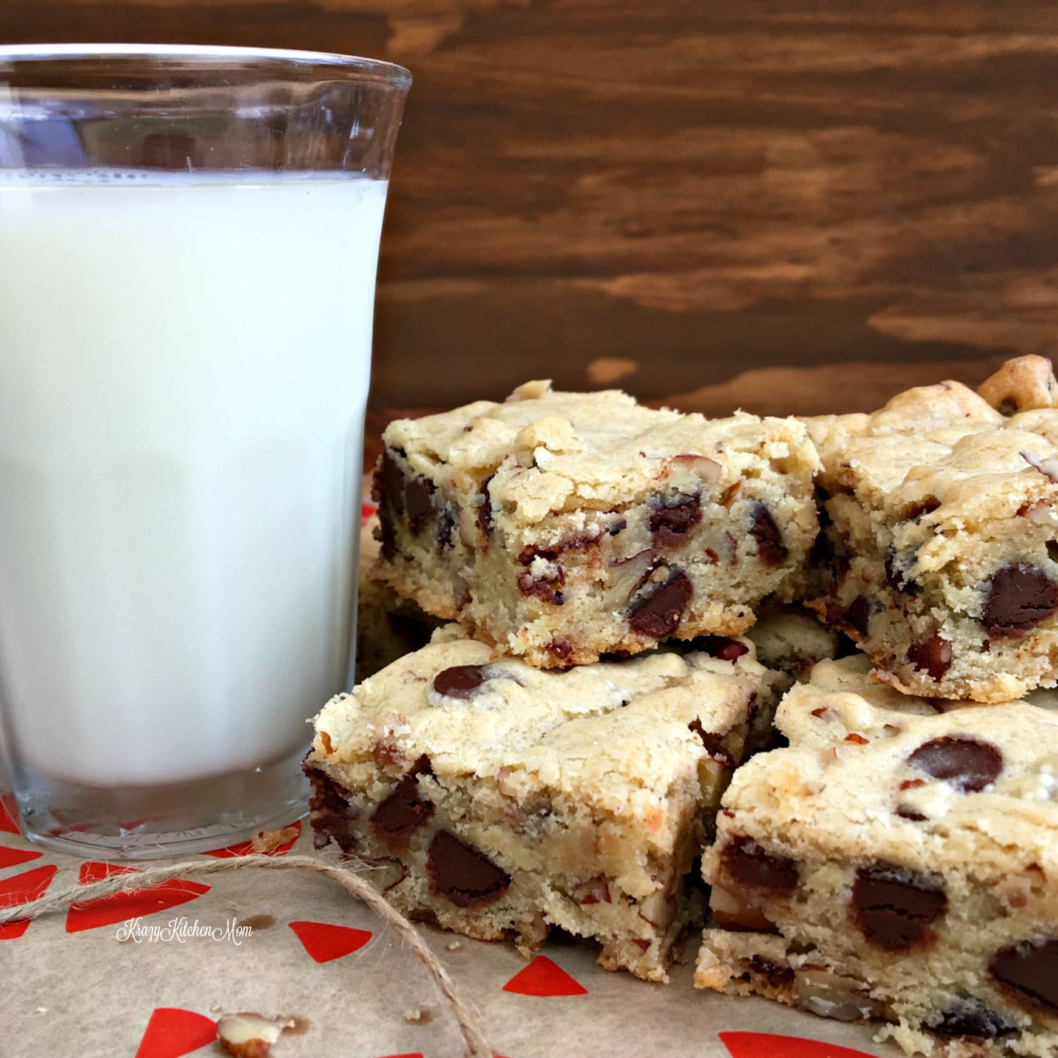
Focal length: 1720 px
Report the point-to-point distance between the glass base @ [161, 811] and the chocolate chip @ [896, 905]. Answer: 11.5 cm
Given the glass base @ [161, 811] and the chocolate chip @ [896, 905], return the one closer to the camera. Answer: the chocolate chip
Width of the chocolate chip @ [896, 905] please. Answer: 1.1 cm
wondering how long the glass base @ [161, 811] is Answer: 4.5 cm
